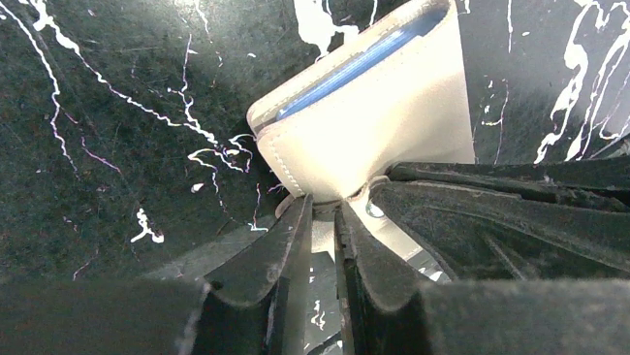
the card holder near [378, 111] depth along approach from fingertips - 12 millimetres
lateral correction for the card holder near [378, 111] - right
